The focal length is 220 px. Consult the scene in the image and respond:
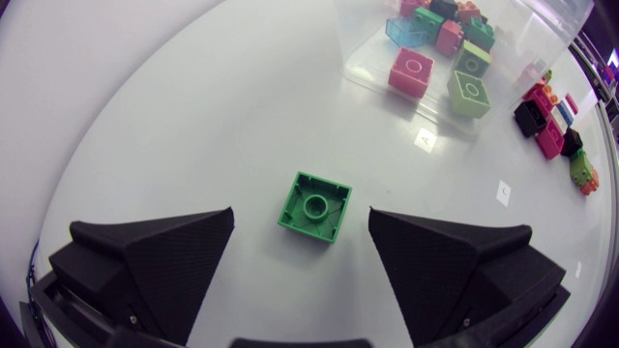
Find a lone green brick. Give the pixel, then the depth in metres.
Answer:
(314,205), 0.120 metres

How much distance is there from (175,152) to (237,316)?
0.458 ft

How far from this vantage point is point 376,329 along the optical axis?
0.096 metres

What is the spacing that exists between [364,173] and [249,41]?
0.645 feet

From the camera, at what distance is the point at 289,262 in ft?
0.401

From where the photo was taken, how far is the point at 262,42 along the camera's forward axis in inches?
8.66

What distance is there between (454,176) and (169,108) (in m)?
0.263

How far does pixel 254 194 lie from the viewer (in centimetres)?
14.4

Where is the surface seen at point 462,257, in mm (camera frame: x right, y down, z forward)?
(42, 26, 41)

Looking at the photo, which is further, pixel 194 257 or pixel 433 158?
pixel 433 158

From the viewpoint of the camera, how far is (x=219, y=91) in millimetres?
193

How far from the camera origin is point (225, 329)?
10.5 centimetres

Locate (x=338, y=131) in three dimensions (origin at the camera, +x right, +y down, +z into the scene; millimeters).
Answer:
(27, -19, 157)

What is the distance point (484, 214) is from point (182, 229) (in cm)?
18.1

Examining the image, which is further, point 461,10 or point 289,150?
point 289,150

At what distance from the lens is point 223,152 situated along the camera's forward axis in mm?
162

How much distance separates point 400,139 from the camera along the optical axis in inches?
5.82

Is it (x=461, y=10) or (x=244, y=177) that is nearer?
(x=461, y=10)
